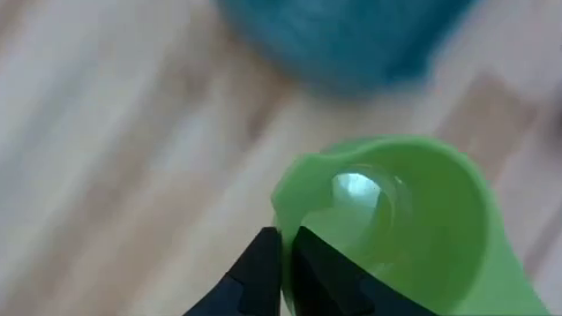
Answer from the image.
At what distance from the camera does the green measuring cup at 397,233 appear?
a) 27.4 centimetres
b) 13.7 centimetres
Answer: b
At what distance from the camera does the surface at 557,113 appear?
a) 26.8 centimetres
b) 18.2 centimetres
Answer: a
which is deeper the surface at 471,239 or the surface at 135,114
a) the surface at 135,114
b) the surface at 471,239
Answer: a
